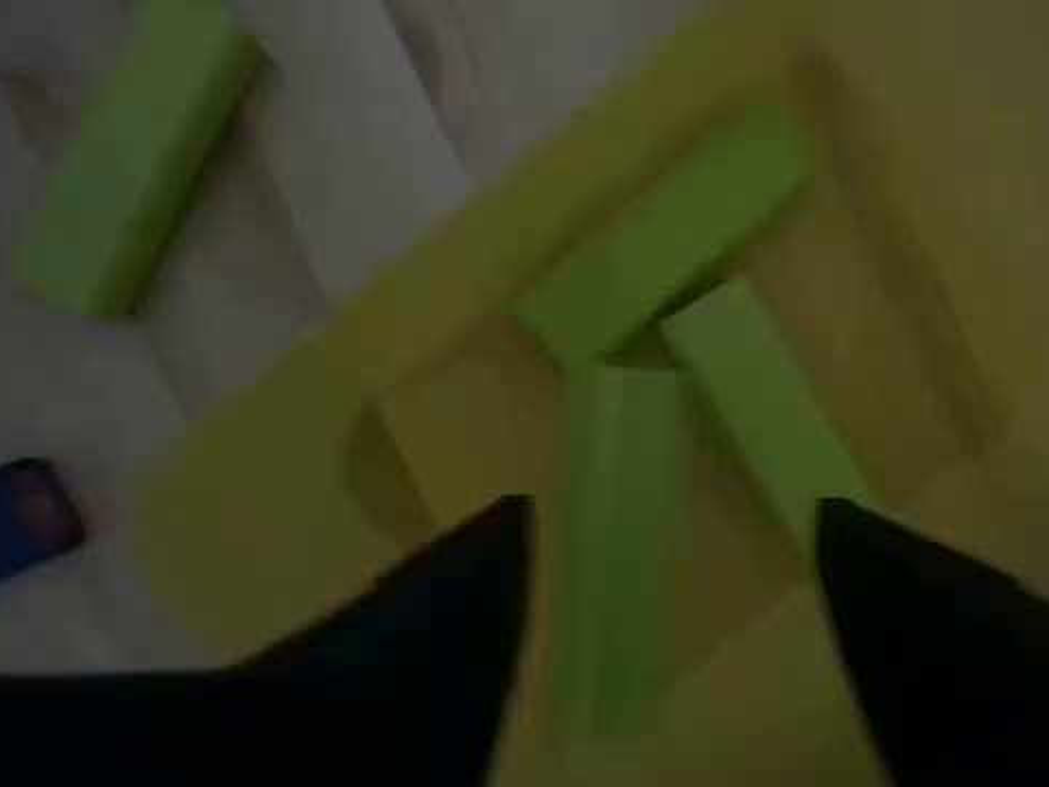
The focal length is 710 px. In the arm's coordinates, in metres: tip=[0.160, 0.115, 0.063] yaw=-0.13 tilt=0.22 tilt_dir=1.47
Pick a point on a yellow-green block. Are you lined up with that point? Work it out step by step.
Yellow-green block: pixel (724, 339)
Where the gripper would land: (655, 437)
Offset right in the image ≈ 0.016 m
Offset up in the image ≈ 0.024 m
Image right, in the arm's axes = (cos(yaw), sin(yaw)) = (cos(-0.13), sin(-0.13)) = (0.992, -0.130)
Image up, in the arm's axes = (-sin(yaw), cos(yaw)) = (0.130, 0.992)
Move = offset right * image right + offset up * image up = 0.016 * (0.992, -0.130) + 0.024 * (0.130, 0.992) = (0.019, 0.022) m
Target = tip + move = (0.160, 0.115) + (0.019, 0.022) = (0.179, 0.137) m
Distance to move = sqrt(0.019^2 + 0.022^2) = 0.029 m
Lined up (within 0.02 m)? 0.029 >= 0.02, so no
